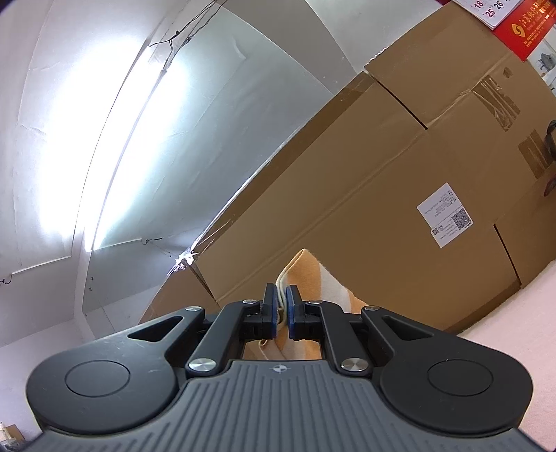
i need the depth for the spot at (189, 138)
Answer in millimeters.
It's roughly 1384 mm from the lens.
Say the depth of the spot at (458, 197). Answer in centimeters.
The camera is 37.2 cm from the spot at (458, 197).
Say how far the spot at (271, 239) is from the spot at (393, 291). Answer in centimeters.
Looks like 27.9 cm.
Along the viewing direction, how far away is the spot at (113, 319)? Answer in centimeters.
Roughly 193.1 cm.
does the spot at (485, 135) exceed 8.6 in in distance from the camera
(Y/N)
Y
